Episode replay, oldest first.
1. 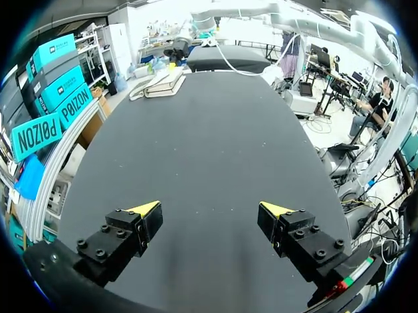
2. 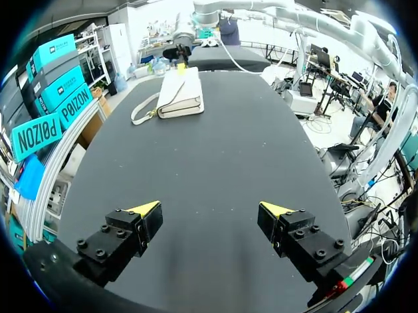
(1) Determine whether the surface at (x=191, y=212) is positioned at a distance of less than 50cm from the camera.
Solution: yes
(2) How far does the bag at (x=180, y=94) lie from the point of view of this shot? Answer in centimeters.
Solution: ~37.1cm
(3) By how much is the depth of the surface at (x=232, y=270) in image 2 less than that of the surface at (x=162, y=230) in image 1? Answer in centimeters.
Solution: 4.5cm
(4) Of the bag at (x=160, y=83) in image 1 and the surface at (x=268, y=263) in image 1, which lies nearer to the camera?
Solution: the surface at (x=268, y=263) in image 1
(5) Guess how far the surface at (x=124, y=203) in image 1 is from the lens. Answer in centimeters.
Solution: ~23.4cm
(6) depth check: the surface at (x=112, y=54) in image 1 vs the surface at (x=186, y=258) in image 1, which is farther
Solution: the surface at (x=112, y=54) in image 1
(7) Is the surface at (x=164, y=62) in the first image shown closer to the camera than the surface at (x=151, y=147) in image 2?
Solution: no
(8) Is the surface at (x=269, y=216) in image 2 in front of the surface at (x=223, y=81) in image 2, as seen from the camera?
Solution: yes
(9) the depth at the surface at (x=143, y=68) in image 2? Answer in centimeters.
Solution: ~302.7cm
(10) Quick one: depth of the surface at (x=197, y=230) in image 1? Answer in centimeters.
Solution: ~20.4cm
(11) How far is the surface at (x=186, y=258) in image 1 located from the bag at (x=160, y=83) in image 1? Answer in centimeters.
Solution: ~57.9cm
